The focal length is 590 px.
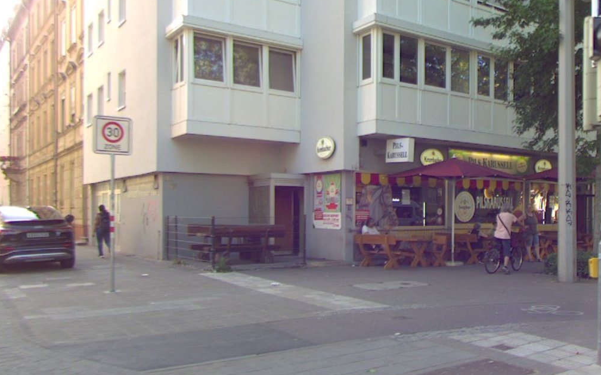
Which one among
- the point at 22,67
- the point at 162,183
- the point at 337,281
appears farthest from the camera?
the point at 22,67

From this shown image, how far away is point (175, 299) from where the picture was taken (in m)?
10.1

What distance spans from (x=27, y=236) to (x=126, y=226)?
387 cm

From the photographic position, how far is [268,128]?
57.0 feet

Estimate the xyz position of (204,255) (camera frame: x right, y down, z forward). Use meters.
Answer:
(-2.53, 1.75, 16.22)

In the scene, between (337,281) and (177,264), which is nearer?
(337,281)

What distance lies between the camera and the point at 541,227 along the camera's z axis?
2037cm

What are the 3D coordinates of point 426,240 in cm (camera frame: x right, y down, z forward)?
(380, 153, 1755)

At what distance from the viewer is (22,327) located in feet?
25.9

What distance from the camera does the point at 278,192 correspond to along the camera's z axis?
1907 cm

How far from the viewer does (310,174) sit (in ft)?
58.4

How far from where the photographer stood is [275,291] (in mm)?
10736

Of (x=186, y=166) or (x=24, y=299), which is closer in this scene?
(x=24, y=299)

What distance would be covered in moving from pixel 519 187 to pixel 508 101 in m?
3.54

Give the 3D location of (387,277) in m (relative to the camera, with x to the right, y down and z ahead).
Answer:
(1.88, 1.86, 12.60)

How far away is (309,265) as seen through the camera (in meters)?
15.5

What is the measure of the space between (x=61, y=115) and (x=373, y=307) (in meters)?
26.7

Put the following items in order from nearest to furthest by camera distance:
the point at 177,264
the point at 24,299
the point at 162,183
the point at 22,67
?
the point at 24,299
the point at 177,264
the point at 162,183
the point at 22,67

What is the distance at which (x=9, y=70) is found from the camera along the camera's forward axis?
50235 millimetres

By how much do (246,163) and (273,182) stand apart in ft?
4.87

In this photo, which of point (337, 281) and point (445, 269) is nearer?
point (337, 281)

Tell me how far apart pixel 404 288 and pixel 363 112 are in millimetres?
6513

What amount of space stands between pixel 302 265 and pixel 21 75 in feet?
117
